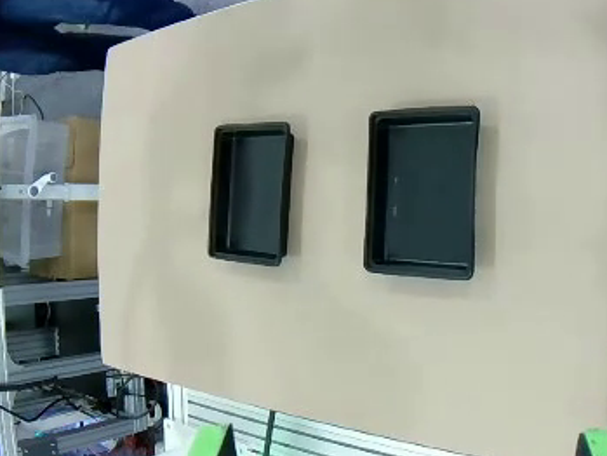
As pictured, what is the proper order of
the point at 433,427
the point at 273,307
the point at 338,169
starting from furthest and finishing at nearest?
the point at 273,307 > the point at 338,169 > the point at 433,427

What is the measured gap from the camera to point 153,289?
103.0 centimetres

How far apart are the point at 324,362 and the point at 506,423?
25.9 cm

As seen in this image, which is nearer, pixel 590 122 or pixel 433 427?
pixel 590 122

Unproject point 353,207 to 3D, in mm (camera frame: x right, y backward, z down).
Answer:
(63, -777, -25)

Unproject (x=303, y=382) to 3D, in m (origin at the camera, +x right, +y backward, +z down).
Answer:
(-0.003, -0.828, 0.208)

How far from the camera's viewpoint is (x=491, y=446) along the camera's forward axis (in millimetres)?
656

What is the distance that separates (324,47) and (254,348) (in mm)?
430

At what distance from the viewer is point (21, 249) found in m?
2.074

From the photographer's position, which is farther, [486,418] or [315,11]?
[315,11]

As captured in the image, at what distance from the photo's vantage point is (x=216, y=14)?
0.941 metres

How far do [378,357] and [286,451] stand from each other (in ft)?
1.258

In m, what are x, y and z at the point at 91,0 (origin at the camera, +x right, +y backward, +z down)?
(-0.689, -1.823, -0.720)

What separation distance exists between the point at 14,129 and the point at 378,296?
5.818 feet

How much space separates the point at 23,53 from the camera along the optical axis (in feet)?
5.950

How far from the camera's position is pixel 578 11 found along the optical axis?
59.5 centimetres

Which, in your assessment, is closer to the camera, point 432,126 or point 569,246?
point 569,246

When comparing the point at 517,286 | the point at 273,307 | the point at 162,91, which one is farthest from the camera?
the point at 162,91

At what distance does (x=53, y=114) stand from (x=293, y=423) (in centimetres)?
248.9

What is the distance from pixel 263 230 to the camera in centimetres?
87.2

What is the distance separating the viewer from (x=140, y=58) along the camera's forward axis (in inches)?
41.85

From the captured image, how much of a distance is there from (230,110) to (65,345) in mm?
2034

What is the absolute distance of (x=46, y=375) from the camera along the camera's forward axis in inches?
77.32
